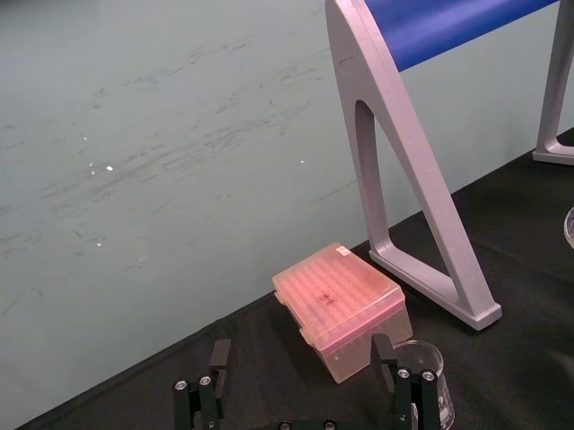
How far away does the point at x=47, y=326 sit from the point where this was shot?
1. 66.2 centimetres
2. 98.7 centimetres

1

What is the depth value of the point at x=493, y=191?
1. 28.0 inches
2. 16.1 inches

2

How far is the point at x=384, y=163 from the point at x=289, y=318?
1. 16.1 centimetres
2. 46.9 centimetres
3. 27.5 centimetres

2

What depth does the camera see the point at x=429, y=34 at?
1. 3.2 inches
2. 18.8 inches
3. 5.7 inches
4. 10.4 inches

4

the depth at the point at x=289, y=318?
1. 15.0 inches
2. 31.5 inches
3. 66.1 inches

1

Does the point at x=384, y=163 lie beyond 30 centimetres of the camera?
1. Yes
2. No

1

